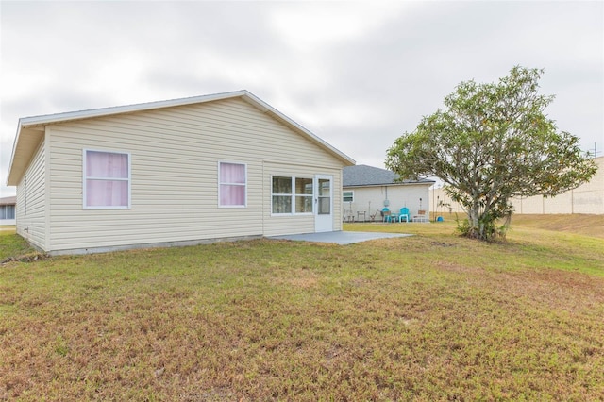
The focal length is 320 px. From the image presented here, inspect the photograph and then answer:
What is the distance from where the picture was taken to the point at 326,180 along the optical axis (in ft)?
38.9

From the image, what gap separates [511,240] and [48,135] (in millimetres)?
14030

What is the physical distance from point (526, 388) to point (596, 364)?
2.95 feet

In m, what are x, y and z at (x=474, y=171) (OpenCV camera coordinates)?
(5.81, -1.00, 10.77)

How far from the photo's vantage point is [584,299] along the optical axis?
14.5ft

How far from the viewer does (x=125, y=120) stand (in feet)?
25.6

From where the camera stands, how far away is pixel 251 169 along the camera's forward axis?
9.98 metres

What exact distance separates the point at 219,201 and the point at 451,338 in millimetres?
7514

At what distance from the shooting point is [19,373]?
2.44 metres

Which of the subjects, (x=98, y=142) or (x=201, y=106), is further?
(x=201, y=106)

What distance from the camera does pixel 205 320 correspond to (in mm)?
3408

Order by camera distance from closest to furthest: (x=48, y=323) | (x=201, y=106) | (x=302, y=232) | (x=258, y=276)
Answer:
1. (x=48, y=323)
2. (x=258, y=276)
3. (x=201, y=106)
4. (x=302, y=232)

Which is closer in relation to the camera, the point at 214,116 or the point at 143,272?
the point at 143,272

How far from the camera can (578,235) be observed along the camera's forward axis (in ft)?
49.5

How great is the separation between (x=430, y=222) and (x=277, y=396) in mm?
21061

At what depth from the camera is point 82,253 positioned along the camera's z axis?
23.6 ft

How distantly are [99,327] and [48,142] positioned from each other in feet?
18.2

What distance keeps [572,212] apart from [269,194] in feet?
72.2

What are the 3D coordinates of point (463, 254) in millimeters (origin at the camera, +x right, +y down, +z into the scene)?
(3920, 1291, 7734)

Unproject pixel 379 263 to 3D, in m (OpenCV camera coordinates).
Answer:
(1.51, 1.22, 6.21)

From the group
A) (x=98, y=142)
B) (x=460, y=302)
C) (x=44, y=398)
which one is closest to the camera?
(x=44, y=398)

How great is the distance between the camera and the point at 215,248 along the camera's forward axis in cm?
807

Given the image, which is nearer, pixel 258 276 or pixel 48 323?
pixel 48 323
